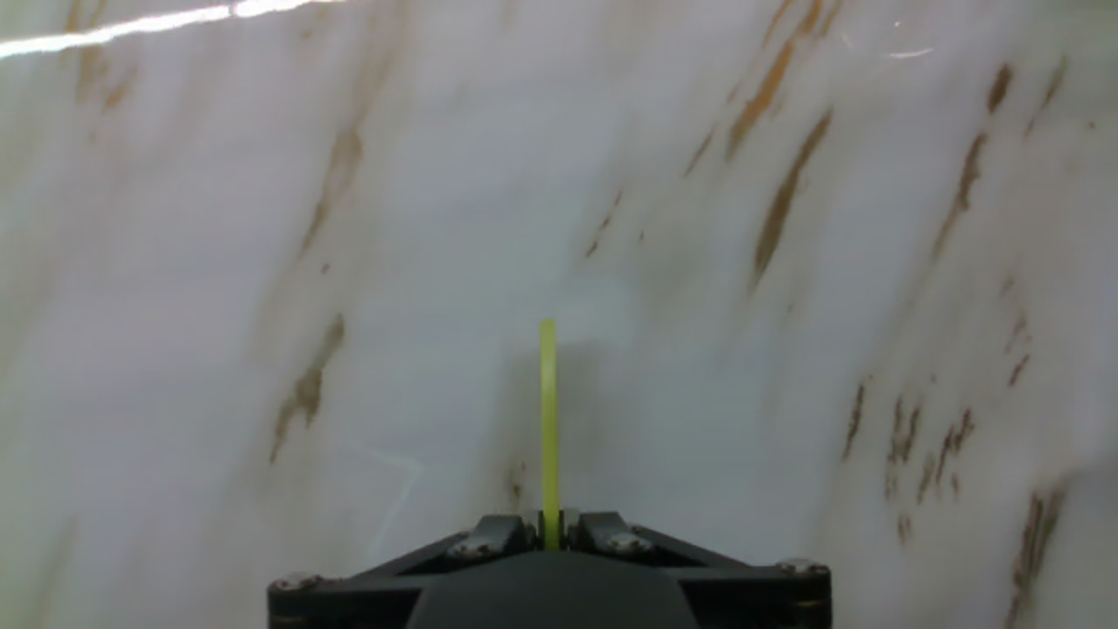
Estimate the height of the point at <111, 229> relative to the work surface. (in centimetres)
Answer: 0.0 cm
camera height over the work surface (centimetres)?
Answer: 28.5 cm
